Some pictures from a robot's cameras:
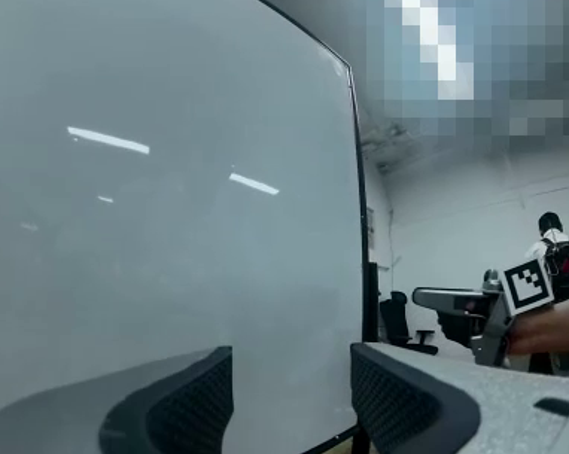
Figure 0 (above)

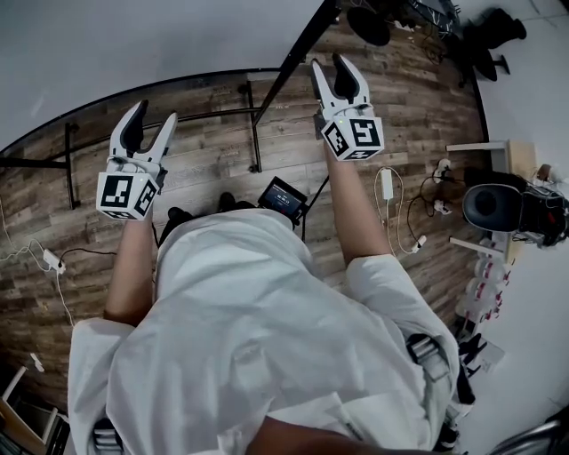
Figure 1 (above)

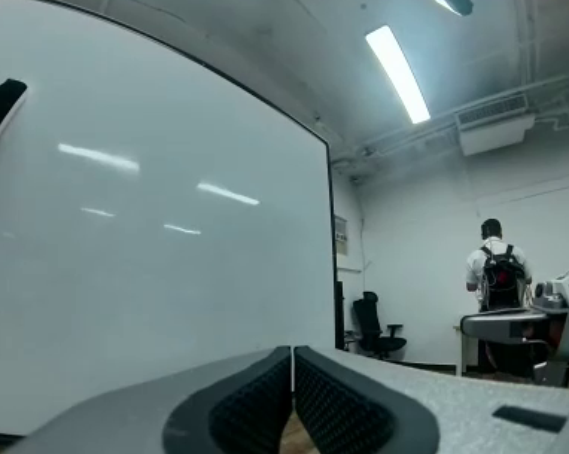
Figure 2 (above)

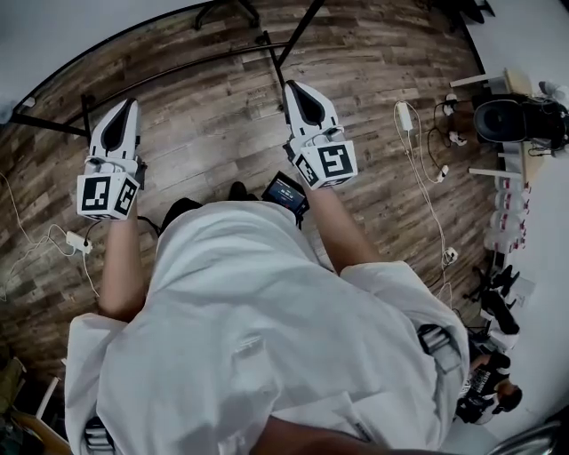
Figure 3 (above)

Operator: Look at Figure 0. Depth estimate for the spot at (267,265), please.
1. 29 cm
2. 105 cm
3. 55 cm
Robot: 1
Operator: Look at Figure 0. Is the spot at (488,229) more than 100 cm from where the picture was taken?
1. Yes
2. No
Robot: 1
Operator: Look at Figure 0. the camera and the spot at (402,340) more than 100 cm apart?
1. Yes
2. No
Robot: 1
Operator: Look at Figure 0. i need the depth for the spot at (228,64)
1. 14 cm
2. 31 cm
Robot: 2
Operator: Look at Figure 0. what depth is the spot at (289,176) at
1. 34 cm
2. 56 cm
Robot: 1
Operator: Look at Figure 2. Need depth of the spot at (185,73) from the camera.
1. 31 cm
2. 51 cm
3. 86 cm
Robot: 2
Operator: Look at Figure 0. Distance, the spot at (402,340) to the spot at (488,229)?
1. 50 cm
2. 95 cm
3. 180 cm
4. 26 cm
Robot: 3
